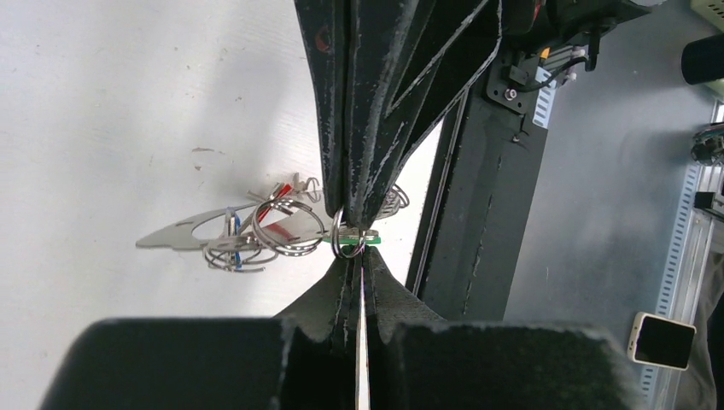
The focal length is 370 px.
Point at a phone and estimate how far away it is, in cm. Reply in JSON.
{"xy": [662, 336], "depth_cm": 60.5}
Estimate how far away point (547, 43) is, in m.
0.42
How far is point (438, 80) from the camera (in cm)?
12.6
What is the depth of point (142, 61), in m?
0.30
